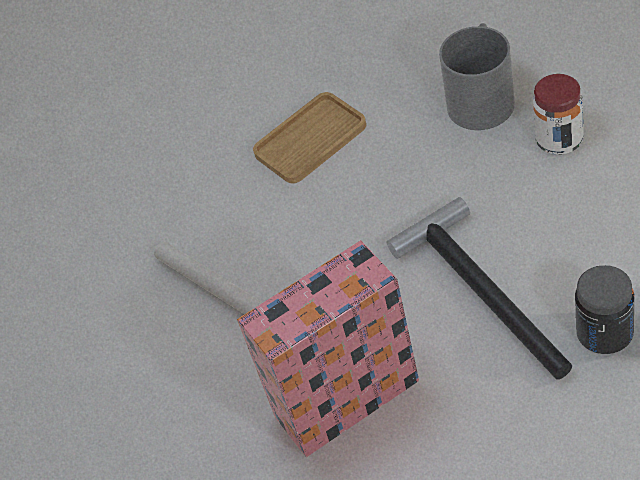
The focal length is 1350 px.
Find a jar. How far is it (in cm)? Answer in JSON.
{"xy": [604, 309], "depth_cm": 148.3}
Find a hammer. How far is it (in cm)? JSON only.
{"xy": [478, 280], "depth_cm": 161.9}
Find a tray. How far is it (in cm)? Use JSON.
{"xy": [309, 137], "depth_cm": 184.2}
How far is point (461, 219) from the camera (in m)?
1.70
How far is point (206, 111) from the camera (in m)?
1.91
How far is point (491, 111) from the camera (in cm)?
177.5
